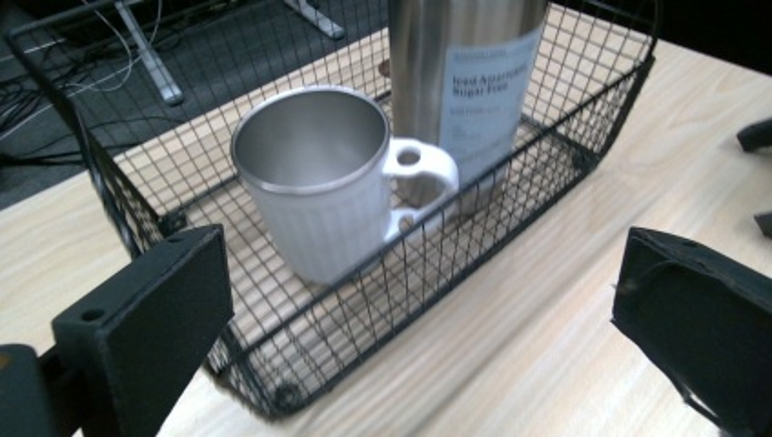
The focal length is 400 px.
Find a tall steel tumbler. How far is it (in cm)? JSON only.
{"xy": [477, 82], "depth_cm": 20.9}
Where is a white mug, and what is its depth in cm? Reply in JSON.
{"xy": [325, 195], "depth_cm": 18.8}
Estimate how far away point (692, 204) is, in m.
0.298
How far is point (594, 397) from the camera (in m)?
0.221
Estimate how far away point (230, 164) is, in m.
0.367
